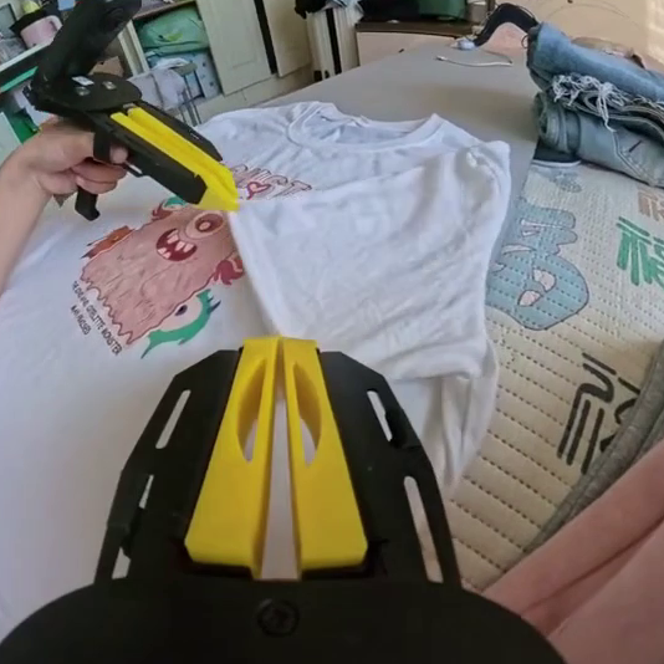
1. Of the point at 6,541 and the point at 323,195, which lies nearer to the camera?
A. the point at 6,541
B. the point at 323,195
A. the point at 6,541
2. Of the point at 3,128 and the point at 110,444, which lies nearer to the camera?
A. the point at 110,444
B. the point at 3,128
A. the point at 110,444
3. Of the point at 363,332 and the point at 224,35, which lies nearer to the camera?
A. the point at 363,332
B. the point at 224,35
A. the point at 363,332
